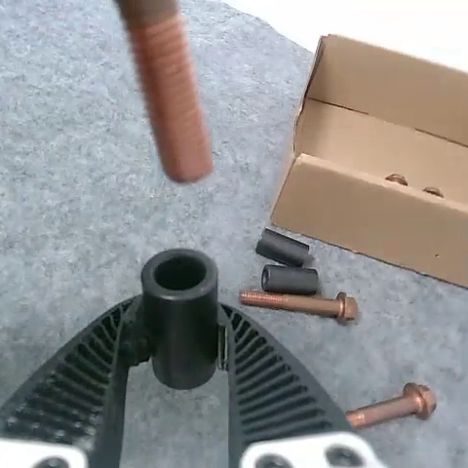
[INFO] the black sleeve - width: 0.8 inches
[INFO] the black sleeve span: 1.6 inches
